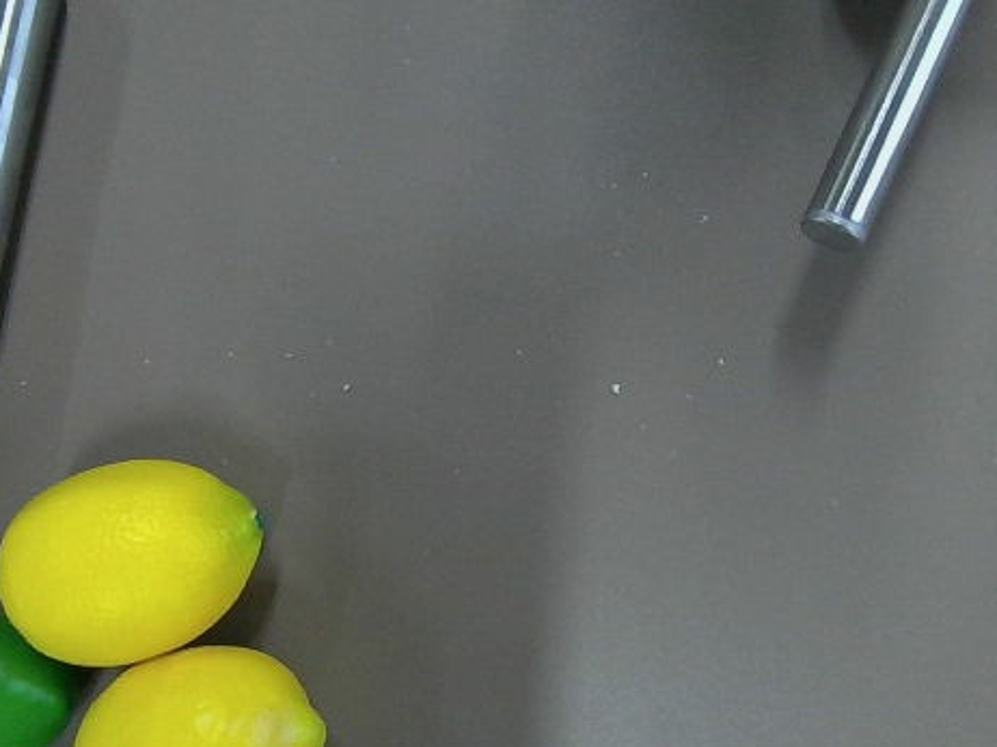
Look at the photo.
Hooking the lemon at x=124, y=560 and towing it leftward across the picture would take it which way, away from the centre or toward the centre?
A. toward the centre
B. away from the centre
B. away from the centre
Where would the lemon land, top or bottom, once the image is given a quarter-turn counterclockwise?
A. top
B. bottom
B. bottom
